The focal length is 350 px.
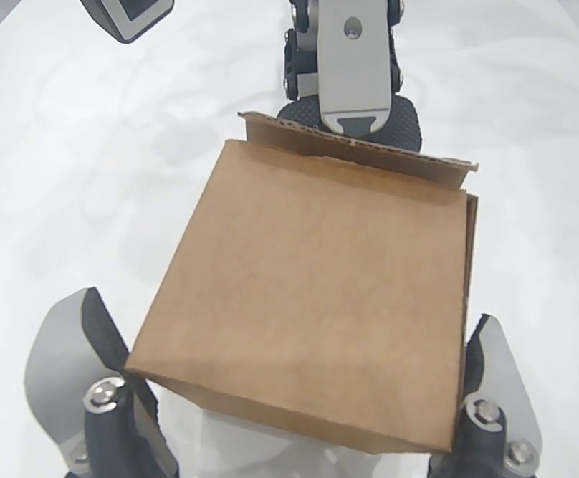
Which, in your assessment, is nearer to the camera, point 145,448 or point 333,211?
point 145,448

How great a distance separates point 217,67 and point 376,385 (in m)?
0.294

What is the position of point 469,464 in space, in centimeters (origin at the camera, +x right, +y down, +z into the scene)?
(3.8, 4.7, 6.3)

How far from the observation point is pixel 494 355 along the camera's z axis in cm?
9.3

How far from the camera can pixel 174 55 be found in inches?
12.33

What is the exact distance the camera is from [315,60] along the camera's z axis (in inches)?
6.39

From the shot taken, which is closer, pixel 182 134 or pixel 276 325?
pixel 276 325

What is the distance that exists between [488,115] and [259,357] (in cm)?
28.2

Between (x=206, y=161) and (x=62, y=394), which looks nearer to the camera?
(x=62, y=394)

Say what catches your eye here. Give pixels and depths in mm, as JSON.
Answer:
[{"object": "brown cardboard carton", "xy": [316, 302], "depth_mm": 92}]

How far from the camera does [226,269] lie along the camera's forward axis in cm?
10.0

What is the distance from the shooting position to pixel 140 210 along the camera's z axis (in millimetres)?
214

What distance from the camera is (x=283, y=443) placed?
136 mm

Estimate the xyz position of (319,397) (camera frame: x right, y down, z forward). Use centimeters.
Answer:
(0.7, 3.7, 7.6)

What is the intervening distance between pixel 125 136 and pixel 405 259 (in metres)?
0.226

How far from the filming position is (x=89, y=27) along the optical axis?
0.343 meters

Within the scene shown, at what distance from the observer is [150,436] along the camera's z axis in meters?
0.074

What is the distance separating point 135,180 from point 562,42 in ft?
1.388
